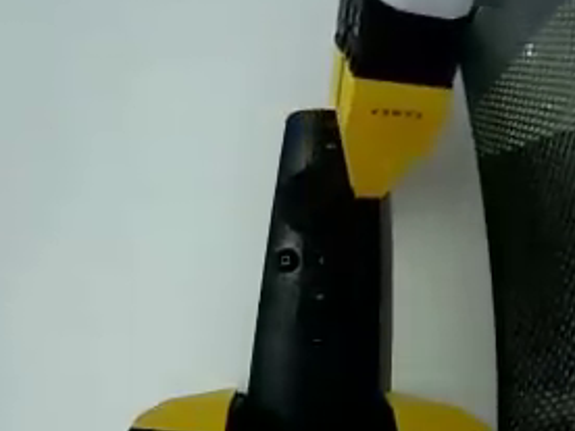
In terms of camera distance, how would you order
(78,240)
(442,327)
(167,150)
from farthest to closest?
1. (167,150)
2. (78,240)
3. (442,327)

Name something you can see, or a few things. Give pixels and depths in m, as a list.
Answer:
- white table (21,182): 0.183 m
- long black remote (305,307): 0.135 m

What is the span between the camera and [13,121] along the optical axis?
20.6cm

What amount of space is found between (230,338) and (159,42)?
0.17m

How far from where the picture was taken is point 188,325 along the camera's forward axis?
0.478ft

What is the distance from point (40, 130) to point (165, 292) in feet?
0.39

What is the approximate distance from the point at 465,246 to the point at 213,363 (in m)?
0.10

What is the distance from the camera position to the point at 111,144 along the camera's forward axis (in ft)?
0.63

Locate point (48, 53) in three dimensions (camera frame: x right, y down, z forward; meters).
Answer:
(-0.154, -0.099, 0.237)

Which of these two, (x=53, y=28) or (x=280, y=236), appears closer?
(x=280, y=236)

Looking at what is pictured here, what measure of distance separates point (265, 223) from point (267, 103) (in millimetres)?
63

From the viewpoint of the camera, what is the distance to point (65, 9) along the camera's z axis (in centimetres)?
26.4

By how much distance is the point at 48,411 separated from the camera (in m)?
0.13

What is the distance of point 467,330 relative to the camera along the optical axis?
0.14 m

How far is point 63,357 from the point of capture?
14.0cm

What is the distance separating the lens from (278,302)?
13.8 cm

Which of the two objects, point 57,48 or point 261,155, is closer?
point 261,155

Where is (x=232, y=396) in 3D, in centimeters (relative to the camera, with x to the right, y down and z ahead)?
(-1.5, 4.7, 10.8)
